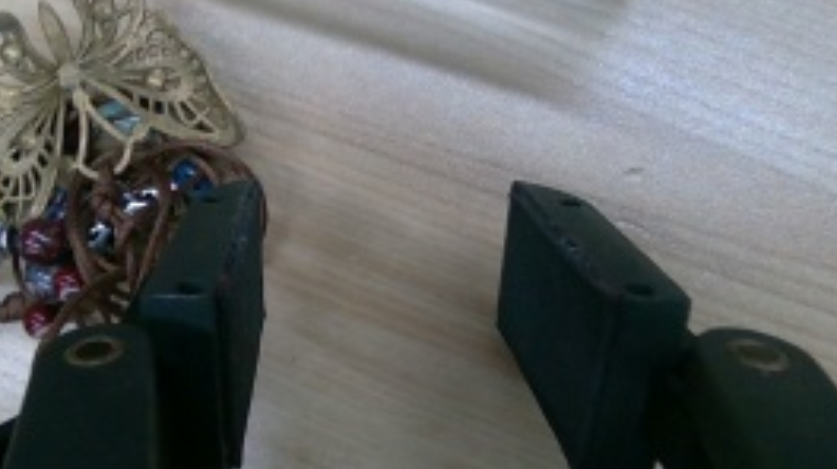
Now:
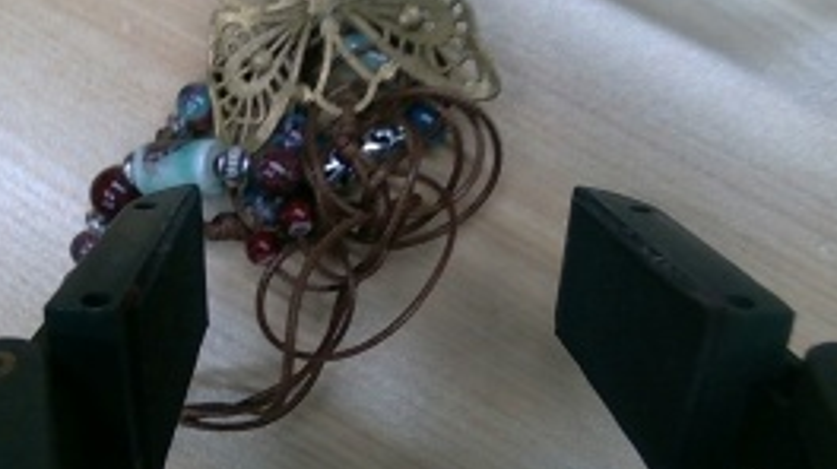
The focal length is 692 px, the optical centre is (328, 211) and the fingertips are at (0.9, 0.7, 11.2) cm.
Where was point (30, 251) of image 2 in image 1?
out of view
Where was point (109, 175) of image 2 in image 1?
out of view
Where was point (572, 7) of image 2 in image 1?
[328, 53]
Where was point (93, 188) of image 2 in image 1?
out of view
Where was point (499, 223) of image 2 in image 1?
[285, 267]
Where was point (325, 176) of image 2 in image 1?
[87, 238]
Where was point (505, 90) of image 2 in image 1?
[270, 136]
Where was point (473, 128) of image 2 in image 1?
[233, 175]
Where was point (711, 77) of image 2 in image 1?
[468, 98]
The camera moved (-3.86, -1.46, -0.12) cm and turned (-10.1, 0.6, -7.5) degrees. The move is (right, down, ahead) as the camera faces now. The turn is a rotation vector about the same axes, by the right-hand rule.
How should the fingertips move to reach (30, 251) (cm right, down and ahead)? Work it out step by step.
In image 1: out of view, so can't triangulate
Estimated depth ~ 13.0 cm
Right of the camera = (x - centre x) * depth / focal length = (30 - 328) * 13.0 / 692 = -5.6 cm
Down from the camera = (y - centre y) * depth / focal length = (251 - 211) * 13.0 / 692 = 0.8 cm
Offset = (right, down, depth) - fingertips = (-5.6, 0.8, 13.0) - (0.9, 0.7, 11.2) = (-6.5, 0.1, 1.8) cm
Between the fingers? no
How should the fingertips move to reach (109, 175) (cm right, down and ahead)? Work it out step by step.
In image 1: out of view, so can't triangulate
Estimated depth ~ 11.5 cm
Right of the camera = (x - centre x) * depth / focal length = (109 - 328) * 11.5 / 692 = -3.6 cm
Down from the camera = (y - centre y) * depth / focal length = (175 - 211) * 11.5 / 692 = -0.6 cm
Offset = (right, down, depth) - fingertips = (-3.6, -0.6, 11.5) - (0.9, 0.7, 11.2) = (-4.5, -1.3, 0.3) cm
Between the fingers? maybe
